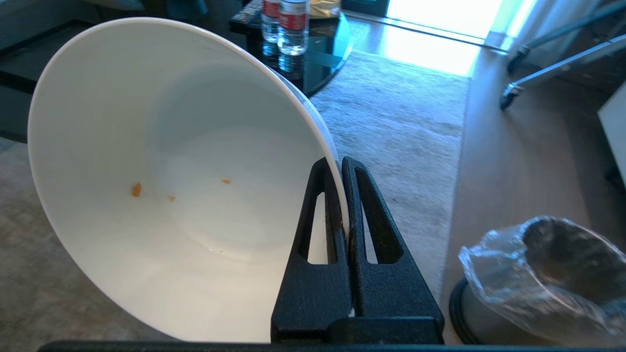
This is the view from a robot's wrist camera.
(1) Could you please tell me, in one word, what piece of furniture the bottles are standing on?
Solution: Table
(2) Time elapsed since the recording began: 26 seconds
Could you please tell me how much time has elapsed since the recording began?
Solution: 26 seconds have elapsed since the recording began.
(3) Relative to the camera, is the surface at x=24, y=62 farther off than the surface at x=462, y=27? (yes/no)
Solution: no
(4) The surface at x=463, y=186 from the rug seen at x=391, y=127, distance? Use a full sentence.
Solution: The real-world distance between the surface at x=463, y=186 and the rug seen at x=391, y=127 is approximately 0.357 metres.
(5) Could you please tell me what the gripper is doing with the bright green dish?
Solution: Holding it, but the dish is white.
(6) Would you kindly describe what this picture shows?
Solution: A black gripper holds a white dish with a few orange specks in it, above a room with a rug, a dark table with bottles and a lined trash bin.
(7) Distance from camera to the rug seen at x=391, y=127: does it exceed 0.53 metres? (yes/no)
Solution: yes
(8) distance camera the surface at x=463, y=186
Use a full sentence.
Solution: The depth of the surface at x=463, y=186 is 1.092 metres.
